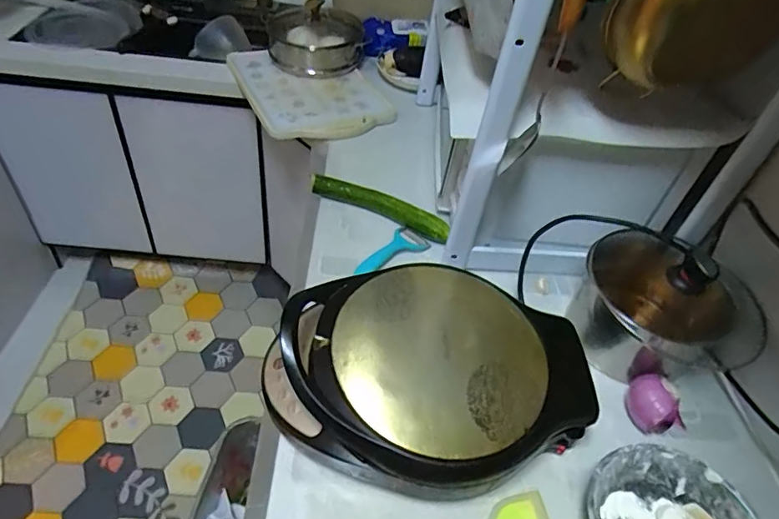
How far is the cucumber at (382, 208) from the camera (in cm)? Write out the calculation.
Opposite edges: (313, 178), (448, 234)
Real span ~ 25.3 cm
Apparent span = sqrt((448 - 313)**2 + (234 - 178)**2) = 146 px
Focal length ~ 510 px
Distance from the camera = focal length * real span / apparent span = 510 * 25.3 / 146 = 88.4 cm
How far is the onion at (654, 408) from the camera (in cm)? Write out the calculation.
Opposite edges: (653, 373), (653, 434)
Real span ~ 7.6 cm
Apparent span = 434 - 373 = 61 px
Distance from the camera = focal length * real span / apparent span = 510 * 7.6 / 61 = 63.5 cm
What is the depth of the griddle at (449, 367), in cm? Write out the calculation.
Opposite edges: (259, 382), (594, 382)
Real span ~ 39.6 cm
Apparent span = 594 - 259 = 335 px
Distance from the camera = focal length * real span / apparent span = 510 * 39.6 / 335 = 60.3 cm
